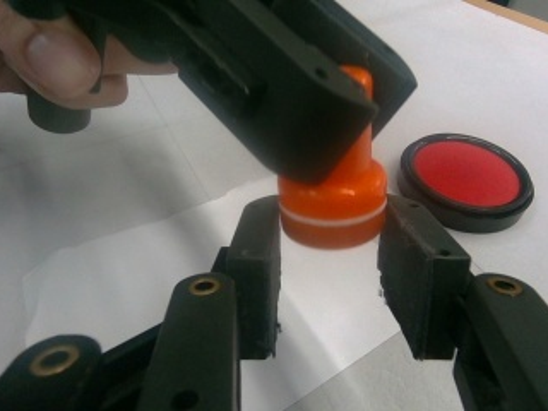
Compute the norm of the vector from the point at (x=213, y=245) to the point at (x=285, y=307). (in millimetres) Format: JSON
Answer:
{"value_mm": 46}
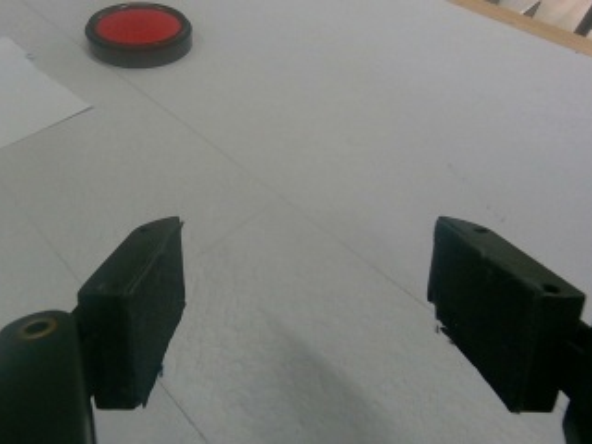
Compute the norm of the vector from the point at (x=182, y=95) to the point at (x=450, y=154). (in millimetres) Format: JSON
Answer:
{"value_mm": 158}
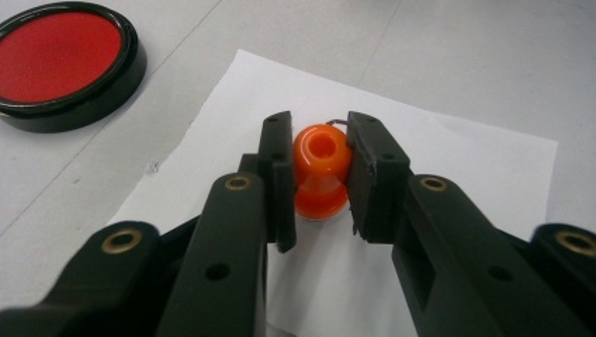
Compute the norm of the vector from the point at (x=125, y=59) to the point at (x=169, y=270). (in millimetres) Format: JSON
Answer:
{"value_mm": 110}
